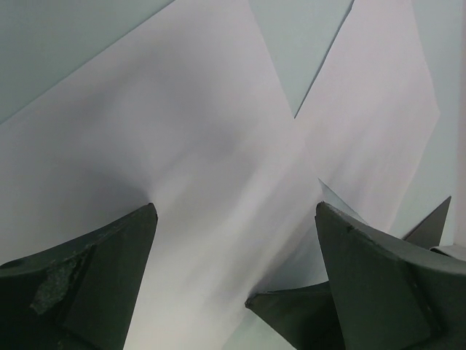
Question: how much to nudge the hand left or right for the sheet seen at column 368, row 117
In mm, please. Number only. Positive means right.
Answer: 138

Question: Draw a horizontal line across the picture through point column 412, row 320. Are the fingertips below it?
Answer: no

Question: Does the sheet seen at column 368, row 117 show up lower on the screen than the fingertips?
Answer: no

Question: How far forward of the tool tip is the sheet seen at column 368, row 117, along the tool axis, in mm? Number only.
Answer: 150

